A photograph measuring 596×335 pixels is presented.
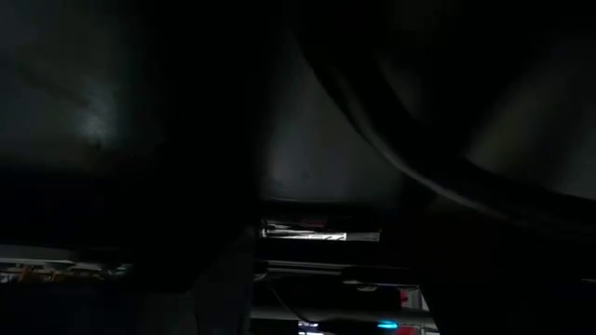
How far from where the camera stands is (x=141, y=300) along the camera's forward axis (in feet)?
0.141

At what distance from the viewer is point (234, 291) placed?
82 millimetres

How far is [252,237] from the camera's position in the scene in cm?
9.9

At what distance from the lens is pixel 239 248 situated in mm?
85

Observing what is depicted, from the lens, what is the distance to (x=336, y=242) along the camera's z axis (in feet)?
0.341

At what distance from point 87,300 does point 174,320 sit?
0.070ft

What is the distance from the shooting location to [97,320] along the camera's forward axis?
0.036 m

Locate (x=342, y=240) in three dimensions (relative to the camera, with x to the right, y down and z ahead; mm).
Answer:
(14, 24, 104)

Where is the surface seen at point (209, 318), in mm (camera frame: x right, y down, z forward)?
(-20, 33, 67)

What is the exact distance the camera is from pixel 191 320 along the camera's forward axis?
58 mm

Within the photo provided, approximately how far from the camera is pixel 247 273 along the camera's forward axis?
0.307ft

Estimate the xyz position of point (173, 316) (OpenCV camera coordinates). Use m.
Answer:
(-0.022, 0.026, 0.052)

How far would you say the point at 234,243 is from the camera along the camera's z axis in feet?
0.261

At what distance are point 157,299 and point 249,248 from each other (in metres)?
0.047
